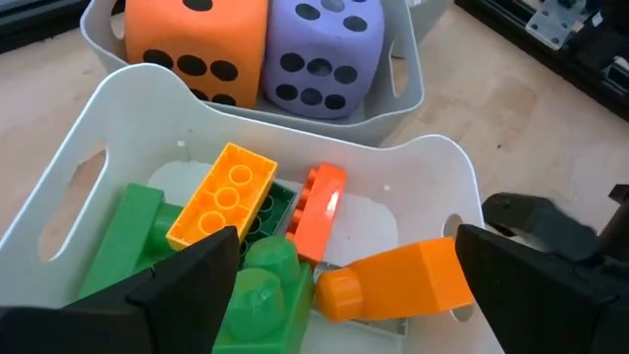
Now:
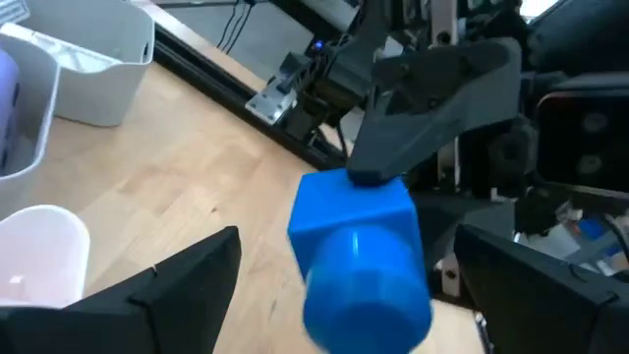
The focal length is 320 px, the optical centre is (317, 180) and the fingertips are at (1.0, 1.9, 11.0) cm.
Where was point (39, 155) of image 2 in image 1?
[422, 91]
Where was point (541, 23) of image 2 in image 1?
out of view
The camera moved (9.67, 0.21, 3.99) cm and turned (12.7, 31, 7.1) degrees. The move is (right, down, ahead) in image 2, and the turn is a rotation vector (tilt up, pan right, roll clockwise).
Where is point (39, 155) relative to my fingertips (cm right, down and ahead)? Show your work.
In image 1: (422, 91)
Lens distortion: small
Corrected for the turn = (422, 91) rotated by (-12.7, -31, -7.1) degrees = (236, 166)
Shift in x = 236 - 39 = 197 px
Pixels from centre = 236 - 317 = -81 px
Depth = (focal length * move right - pixels from centre * move ahead) / shift = (320 * 9.67 - (-81) * 3.99) / 197 = (3094.4 - (-323.19)) / 197 = 3417.59 / 197 = 17.3 cm
Right of the camera ~ -15.2 cm
Down from the camera ~ -1.3 cm
Offset = (right, down, depth) - fingertips = (-15.2, -1.3, 17.3) - (1.0, 1.9, 11.0) = (-16.2, -3.2, 6.3) cm
Between the fingers? no
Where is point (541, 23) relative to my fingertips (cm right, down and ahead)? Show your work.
In image 1: out of view, so can't triangulate
Estimated depth ~ 17.8 cm
Right of the camera ~ 12.7 cm
Down from the camera ~ -8.9 cm
Offset = (right, down, depth) - fingertips = (12.7, -8.9, 17.8) - (1.0, 1.9, 11.0) = (11.7, -10.8, 6.8) cm
Between the fingers? no
